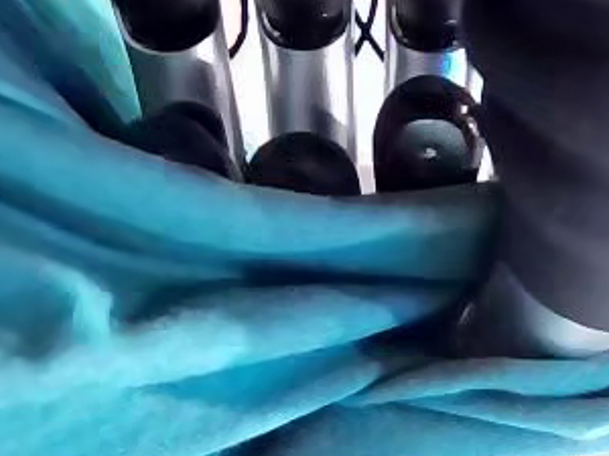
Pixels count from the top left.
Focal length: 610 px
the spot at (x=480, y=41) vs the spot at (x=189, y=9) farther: The spot at (x=189, y=9)
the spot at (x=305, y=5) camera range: 8.9 cm
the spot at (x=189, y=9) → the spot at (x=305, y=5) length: 1.7 cm
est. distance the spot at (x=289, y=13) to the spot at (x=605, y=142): 5.1 cm
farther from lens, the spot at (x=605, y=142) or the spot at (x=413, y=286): The spot at (x=413, y=286)
